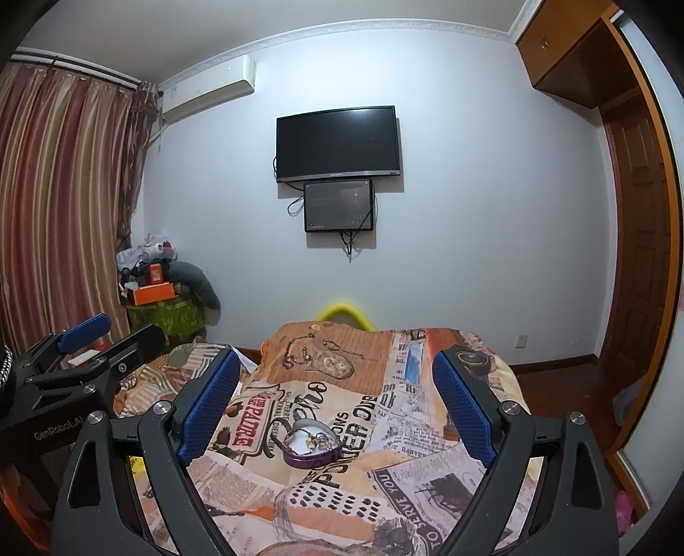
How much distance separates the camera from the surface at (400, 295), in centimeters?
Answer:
155.8 cm
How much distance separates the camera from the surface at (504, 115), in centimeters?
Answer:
118.9 cm
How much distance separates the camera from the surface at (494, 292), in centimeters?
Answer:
143.3 cm
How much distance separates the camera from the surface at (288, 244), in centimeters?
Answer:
163.8 cm
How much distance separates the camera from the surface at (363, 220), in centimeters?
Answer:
144.4 cm
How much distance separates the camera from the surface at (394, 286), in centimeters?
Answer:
155.6 cm
